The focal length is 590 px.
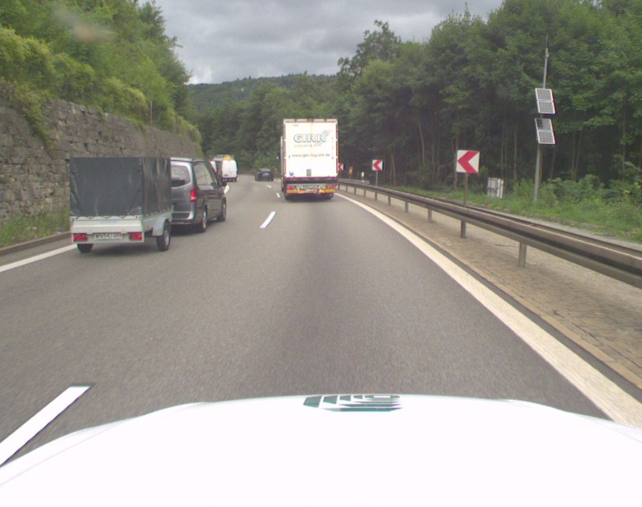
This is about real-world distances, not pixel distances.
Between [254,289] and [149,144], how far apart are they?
22.2 metres

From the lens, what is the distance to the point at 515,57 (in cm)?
3450

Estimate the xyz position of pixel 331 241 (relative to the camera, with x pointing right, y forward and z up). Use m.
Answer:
(0.28, 13.18, 0.31)

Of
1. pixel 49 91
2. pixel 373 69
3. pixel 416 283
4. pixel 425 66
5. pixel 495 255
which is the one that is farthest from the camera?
pixel 373 69

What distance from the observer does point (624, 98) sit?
107ft

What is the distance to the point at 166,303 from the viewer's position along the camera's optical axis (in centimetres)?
724

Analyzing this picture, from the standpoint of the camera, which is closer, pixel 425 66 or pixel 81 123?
pixel 81 123

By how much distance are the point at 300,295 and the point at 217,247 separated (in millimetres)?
5412

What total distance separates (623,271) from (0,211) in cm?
1295

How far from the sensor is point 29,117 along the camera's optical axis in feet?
51.8

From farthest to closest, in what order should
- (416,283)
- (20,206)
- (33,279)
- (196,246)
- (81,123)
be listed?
(81,123) > (20,206) > (196,246) > (33,279) > (416,283)

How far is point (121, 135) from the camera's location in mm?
23934

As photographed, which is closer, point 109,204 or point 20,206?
point 109,204

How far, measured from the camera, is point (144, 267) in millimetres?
10011

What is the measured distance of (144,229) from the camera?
10.5 meters

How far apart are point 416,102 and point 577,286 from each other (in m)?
40.6

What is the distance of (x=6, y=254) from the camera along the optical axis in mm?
11832

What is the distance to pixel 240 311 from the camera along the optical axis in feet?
22.1

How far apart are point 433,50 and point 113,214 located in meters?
40.6

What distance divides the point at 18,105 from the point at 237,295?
1138cm

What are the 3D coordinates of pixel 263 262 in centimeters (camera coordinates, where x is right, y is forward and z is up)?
(-97, 1034, -10)

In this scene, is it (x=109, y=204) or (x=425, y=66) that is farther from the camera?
(x=425, y=66)

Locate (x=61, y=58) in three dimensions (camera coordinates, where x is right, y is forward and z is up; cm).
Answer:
(-867, 1943, 649)
